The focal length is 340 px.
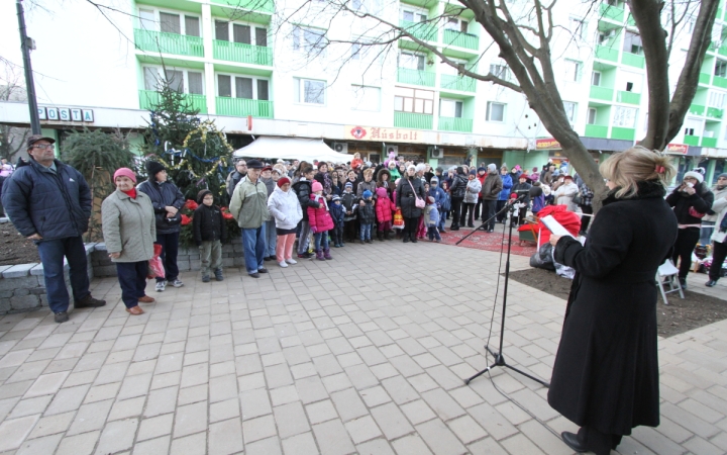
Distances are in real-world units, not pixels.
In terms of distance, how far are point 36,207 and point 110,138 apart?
2.95 metres

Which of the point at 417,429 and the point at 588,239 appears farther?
the point at 417,429

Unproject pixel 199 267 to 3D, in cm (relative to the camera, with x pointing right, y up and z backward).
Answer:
(-284, -69, -585)

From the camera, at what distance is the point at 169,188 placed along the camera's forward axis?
16.1 feet

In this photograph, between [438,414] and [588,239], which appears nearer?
[588,239]

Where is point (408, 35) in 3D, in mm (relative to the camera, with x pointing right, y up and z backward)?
(755, 3215, -5680)

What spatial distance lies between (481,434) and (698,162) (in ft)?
139

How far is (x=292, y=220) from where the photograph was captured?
6105 millimetres

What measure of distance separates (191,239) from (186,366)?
3.07 metres

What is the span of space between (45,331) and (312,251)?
405cm

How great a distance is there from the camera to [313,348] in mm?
3408

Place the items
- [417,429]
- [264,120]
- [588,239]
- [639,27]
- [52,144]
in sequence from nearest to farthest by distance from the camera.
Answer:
1. [588,239]
2. [417,429]
3. [639,27]
4. [52,144]
5. [264,120]

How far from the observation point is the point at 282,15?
210 inches

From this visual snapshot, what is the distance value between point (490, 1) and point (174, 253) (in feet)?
17.9

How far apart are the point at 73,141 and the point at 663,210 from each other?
790 cm

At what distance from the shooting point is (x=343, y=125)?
61.9ft

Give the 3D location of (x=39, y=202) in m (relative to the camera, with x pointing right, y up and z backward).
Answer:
(-3.55, 0.27, -3.71)

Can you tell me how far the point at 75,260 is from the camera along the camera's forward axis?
411cm

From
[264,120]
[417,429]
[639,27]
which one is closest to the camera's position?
[417,429]

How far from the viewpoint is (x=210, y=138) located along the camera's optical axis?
6230 millimetres

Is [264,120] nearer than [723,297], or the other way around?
[723,297]

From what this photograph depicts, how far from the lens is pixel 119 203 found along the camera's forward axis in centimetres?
393

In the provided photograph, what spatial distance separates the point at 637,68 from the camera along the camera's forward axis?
2633 centimetres
